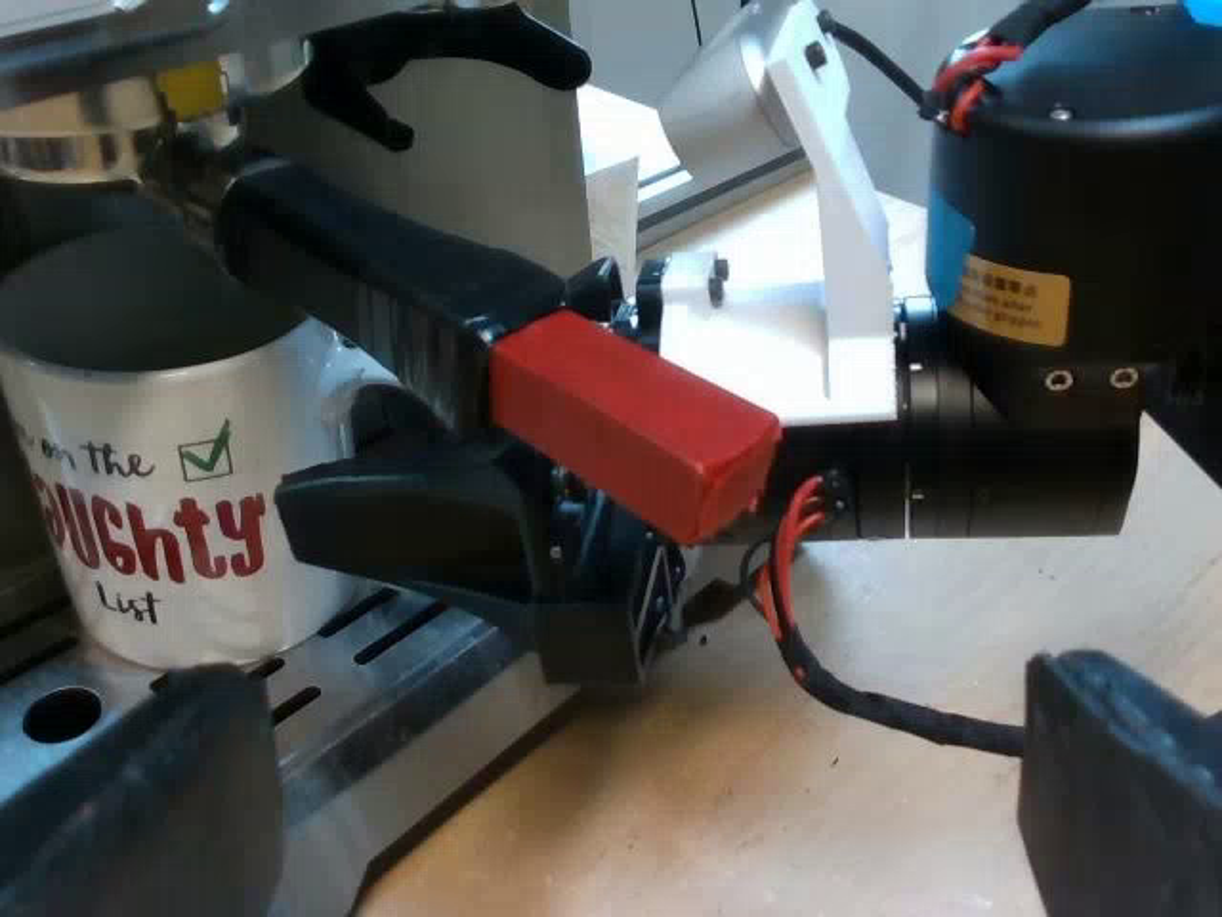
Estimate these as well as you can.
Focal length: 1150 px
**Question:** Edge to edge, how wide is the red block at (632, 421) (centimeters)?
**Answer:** Maybe 2.4 centimeters.

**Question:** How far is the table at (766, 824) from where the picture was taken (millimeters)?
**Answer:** Its depth is about 350 millimeters.

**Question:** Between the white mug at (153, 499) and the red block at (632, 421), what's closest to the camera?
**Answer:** It looks like the red block is nearer.

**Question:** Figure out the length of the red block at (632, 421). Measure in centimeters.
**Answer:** It measures roughly 4.9 centimeters.

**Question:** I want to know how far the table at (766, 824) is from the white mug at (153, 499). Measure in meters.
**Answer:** Around 0.197 meters, point to point.

